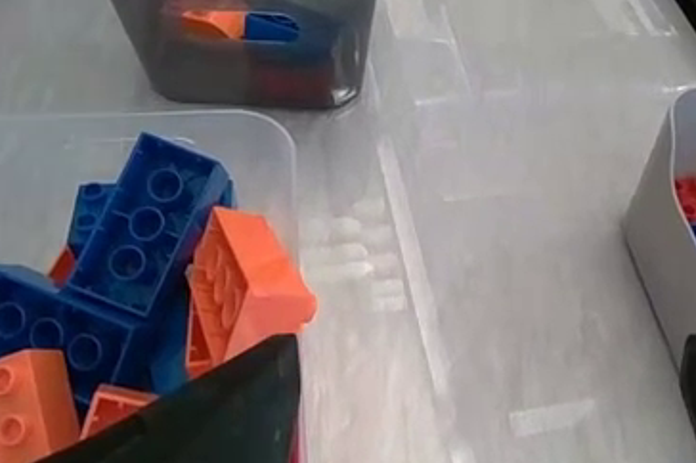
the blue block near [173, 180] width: 1.4 in
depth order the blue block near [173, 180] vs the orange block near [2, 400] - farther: the blue block
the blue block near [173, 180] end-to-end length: 2.5 in
